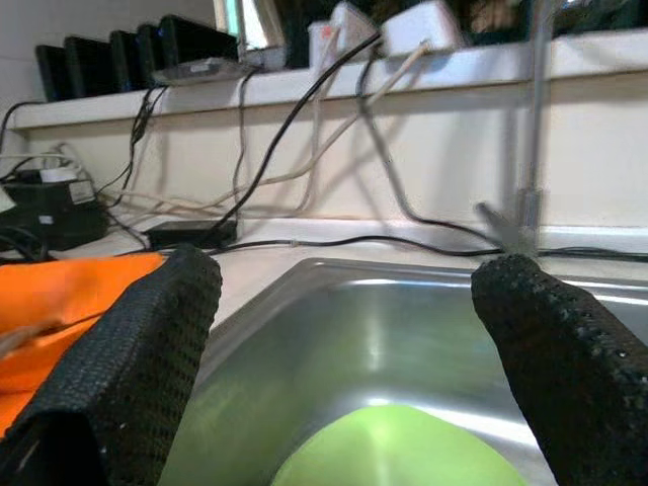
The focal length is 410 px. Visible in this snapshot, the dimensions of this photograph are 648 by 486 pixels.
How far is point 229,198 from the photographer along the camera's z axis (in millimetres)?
630

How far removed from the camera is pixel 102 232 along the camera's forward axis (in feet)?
2.355

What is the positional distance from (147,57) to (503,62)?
1.855 feet

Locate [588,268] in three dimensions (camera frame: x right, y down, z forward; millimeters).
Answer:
(286, 34, 432)

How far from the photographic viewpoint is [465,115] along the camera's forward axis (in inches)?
18.92

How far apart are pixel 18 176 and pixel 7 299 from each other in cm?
42.7

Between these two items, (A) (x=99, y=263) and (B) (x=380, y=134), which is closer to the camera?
(A) (x=99, y=263)

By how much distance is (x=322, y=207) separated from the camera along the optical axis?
0.590 m

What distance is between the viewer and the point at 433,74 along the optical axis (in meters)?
0.456

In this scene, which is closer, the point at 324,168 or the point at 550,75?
the point at 550,75

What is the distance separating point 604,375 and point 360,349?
1.386ft

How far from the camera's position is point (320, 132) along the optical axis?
0.555 m

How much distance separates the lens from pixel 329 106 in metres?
0.538

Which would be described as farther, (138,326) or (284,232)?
(284,232)

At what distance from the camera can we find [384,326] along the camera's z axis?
1.524 ft

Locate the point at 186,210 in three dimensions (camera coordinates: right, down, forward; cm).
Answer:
(-22.5, -4.5, 67.4)

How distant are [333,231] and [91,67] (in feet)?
1.838

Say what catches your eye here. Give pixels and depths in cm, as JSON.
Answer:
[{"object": "green plate", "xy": [395, 446], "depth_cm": 42.9}]
